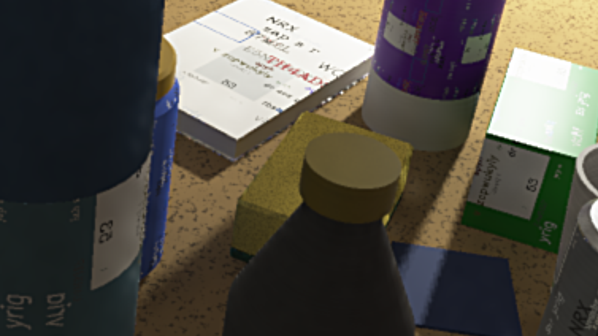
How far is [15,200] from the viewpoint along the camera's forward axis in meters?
0.37

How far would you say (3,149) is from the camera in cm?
35.8

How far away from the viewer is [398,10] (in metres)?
0.69

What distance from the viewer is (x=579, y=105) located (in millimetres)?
670
